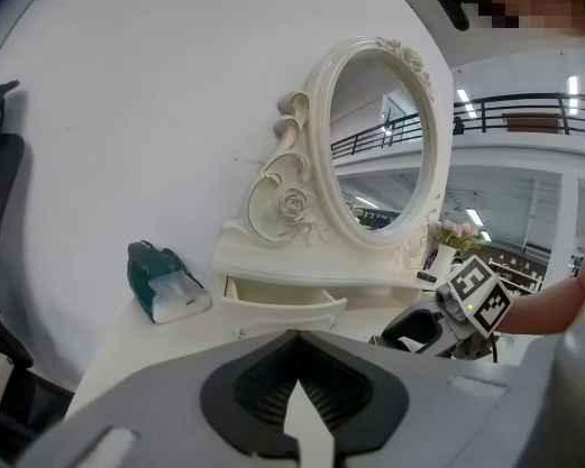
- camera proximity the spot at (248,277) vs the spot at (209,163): spot at (248,277)
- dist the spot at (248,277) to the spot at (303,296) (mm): 114
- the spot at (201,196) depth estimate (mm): 314
